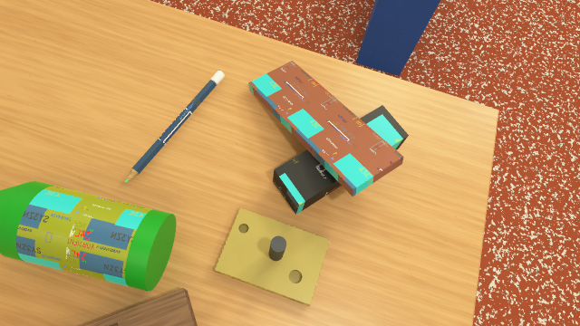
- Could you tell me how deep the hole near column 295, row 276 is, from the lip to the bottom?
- 0.6 centimeters
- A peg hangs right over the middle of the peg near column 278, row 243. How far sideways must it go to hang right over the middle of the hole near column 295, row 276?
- 2.5 centimeters
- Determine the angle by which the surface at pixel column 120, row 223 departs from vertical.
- 73°
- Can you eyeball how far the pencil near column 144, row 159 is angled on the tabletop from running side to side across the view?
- 58°
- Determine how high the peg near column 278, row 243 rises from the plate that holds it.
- 3.9 centimeters
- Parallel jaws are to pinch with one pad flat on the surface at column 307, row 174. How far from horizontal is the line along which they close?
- 90°
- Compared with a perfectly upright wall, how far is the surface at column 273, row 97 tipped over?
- 73°
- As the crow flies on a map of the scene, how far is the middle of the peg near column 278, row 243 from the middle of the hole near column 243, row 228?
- 3.6 centimeters
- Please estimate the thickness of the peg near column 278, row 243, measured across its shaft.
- 1.3 centimeters
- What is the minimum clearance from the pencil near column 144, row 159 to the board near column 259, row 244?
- 9.6 centimeters
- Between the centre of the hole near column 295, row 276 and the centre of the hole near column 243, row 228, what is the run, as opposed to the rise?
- 6.1 centimeters
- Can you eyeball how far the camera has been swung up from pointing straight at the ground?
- 24°
